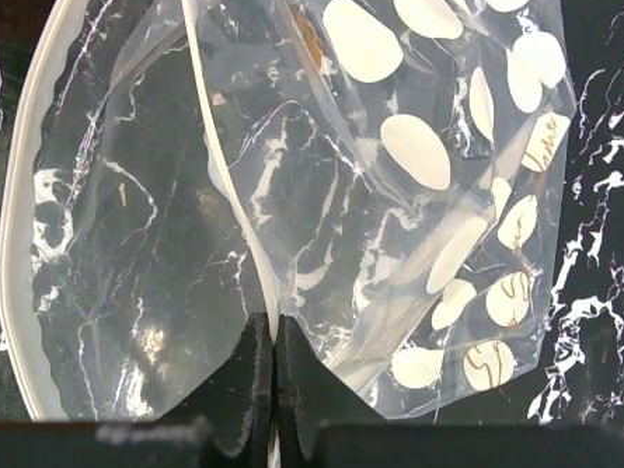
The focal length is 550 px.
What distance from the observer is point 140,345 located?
268mm

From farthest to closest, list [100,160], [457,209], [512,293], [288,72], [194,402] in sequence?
[512,293]
[457,209]
[288,72]
[100,160]
[194,402]

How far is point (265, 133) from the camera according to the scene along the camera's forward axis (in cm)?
27.3

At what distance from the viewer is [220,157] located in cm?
26.8

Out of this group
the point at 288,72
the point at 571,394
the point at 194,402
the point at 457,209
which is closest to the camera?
the point at 194,402

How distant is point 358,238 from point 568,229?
0.444 ft

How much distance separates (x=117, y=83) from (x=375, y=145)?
129 millimetres

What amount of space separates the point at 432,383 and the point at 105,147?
0.710ft

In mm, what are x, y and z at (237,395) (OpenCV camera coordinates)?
(-12, 27, 89)

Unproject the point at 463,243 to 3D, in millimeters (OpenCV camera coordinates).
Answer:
(81, 5, 302)

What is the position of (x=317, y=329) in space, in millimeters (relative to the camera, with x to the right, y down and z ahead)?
(3, 49, 279)

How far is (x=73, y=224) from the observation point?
25.3 cm

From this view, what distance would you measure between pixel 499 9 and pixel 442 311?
163 millimetres

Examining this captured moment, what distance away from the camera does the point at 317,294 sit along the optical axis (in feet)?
0.92

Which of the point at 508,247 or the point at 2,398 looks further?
the point at 508,247

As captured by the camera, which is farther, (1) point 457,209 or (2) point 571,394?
(2) point 571,394

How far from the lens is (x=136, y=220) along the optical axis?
0.26 metres

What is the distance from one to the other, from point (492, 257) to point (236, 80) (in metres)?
0.17

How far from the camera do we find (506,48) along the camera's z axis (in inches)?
11.87

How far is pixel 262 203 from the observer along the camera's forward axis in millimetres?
274

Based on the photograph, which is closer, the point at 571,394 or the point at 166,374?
the point at 166,374

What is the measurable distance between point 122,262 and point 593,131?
27.3cm

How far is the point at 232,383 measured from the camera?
94 mm
